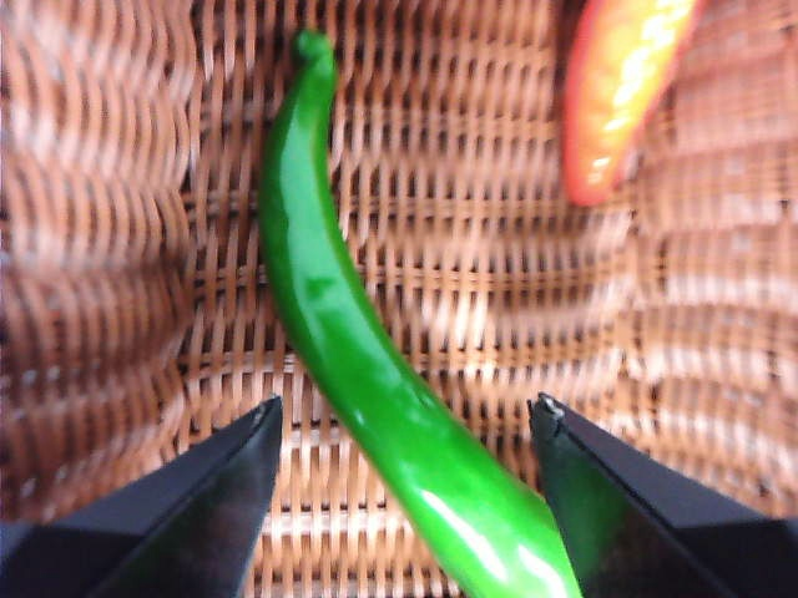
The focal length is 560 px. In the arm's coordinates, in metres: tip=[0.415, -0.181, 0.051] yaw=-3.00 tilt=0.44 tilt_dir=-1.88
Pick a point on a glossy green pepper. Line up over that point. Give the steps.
Glossy green pepper: at (375, 388)
Spot straight below the gripper: (407, 414)
Offset right in the picture ~ -0.007 m
Offset up in the picture ~ 0.006 m
Picture right, in the arm's axes = (cos(yaw), sin(yaw)) = (cos(-3.00), sin(-3.00)) = (-0.990, -0.141)
Picture up, in the arm's axes = (-sin(yaw), cos(yaw)) = (0.141, -0.990)
Move = offset right * picture right + offset up * picture up = -0.007 * (-0.990, -0.141) + 0.006 * (0.141, -0.990) = (0.008, -0.005) m
Target = tip + move = (0.415, -0.181) + (0.008, -0.005) = (0.423, -0.186) m
Distance to move = sqrt(0.008**2 + (-0.005)**2) = 0.009 m
Lined up before the move (within 0.02 m)? 0.009 < 0.02, so yes
